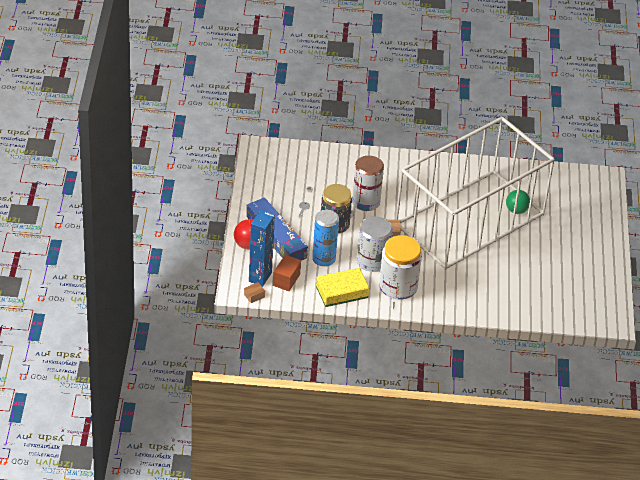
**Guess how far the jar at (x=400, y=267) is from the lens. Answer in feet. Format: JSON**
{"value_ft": 14.1}

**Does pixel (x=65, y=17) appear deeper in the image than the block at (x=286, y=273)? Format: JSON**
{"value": true}

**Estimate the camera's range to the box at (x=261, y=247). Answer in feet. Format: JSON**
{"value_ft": 14.1}

